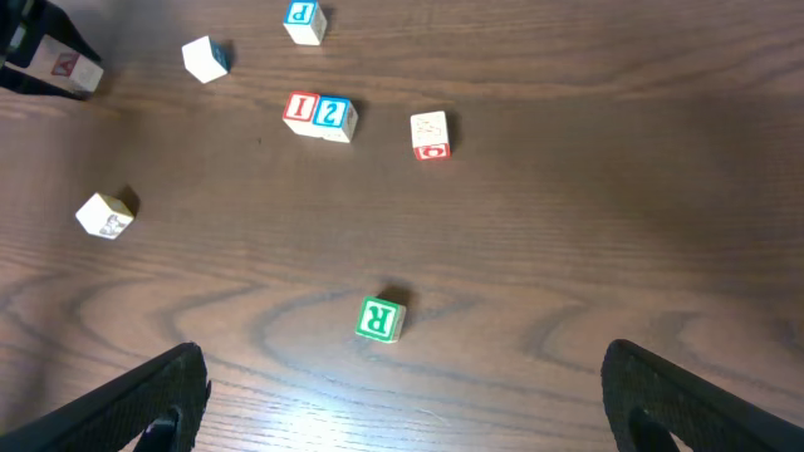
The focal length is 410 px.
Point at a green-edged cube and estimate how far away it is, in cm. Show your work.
Position in the image: (381, 319)
Edges: (359, 314), (401, 326)
Size in pixels = √((401 − 359)² + (326 − 314)²) = 44 px
Physical size ≈ 3.5 cm
Depth = focal length × physical size ÷ size in pixels = 410 × 3.5 ÷ 44 = 32.6 cm
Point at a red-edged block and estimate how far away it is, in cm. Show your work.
Position in the image: (303, 101)
Edges: (301, 92), (301, 133)
Size in pixels = 133 − 92 = 41 px
Physical size ≈ 3.8 cm
Depth = focal length × physical size ÷ size in pixels = 410 × 3.8 ÷ 41 = 38.0 cm
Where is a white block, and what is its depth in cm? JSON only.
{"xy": [104, 215], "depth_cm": 38.9}
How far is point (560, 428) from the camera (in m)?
0.30
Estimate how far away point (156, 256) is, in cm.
40.2
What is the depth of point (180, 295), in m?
0.39
